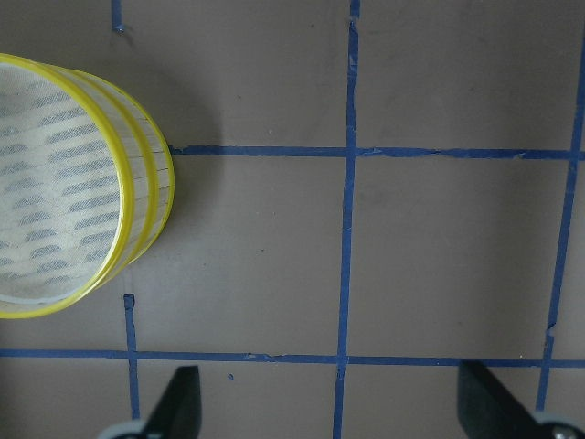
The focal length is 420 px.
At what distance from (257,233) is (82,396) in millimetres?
297

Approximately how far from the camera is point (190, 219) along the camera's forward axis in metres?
0.471

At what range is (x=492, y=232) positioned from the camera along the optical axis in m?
0.466

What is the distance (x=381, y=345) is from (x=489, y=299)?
0.437 ft

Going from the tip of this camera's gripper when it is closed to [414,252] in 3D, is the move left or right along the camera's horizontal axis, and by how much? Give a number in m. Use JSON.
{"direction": "right", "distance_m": 0.119}

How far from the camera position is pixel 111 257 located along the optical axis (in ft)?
1.149

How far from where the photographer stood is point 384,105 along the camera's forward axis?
1.456 feet

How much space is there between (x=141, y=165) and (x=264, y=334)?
0.239 meters

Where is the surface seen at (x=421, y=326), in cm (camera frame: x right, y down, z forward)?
(14.3, 12.8, 48.9)

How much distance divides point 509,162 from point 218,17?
0.340 meters

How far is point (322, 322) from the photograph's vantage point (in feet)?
1.607

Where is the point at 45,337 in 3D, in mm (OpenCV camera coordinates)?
(-299, 144, 498)

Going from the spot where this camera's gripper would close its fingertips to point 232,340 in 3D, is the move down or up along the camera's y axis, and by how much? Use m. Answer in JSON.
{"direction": "down", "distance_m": 0.085}

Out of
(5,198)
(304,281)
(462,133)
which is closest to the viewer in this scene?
(5,198)

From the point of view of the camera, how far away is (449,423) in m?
0.511

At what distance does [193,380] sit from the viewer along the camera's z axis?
0.443ft

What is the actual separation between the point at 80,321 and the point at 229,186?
0.787ft

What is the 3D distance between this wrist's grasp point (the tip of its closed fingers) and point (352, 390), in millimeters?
379

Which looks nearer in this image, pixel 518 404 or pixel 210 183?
pixel 518 404

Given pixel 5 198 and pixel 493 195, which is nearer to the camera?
pixel 5 198

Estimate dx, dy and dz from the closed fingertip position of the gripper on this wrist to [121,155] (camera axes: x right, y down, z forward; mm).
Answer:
(-154, -110, 183)

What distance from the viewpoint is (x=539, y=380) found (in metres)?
0.499

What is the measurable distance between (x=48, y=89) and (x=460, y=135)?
1.297 feet

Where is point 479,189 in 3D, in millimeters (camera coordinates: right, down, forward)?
(196, -29, 456)

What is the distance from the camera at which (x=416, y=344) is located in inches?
19.40

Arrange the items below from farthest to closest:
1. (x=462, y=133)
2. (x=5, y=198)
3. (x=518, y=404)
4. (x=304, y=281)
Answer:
(x=304, y=281), (x=462, y=133), (x=5, y=198), (x=518, y=404)
